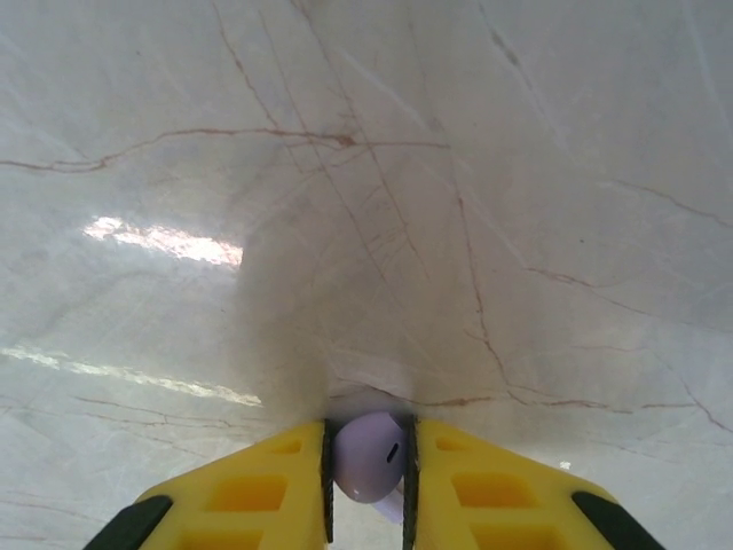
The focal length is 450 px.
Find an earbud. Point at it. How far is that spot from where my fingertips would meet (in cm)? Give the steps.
Where the fingertips would meet: at (368, 446), depth: about 9.3 cm
Earbud: at (370, 444), depth: about 8.2 cm
Ahead = object depth - fingertip depth = 8.2 - 9.3 = -1.1 cm
Right of the fingertips: about 0.0 cm
Down from the fingertips: about -0.5 cm
Distance = sqrt(ahead^2 + right^2 + down^2) = sqrt((-1.1)^2 + 0.0^2 + (-0.5)^2) = 1.2 cm
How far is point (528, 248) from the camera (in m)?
0.070
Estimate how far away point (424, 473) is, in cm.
6.8
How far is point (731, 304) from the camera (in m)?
0.074
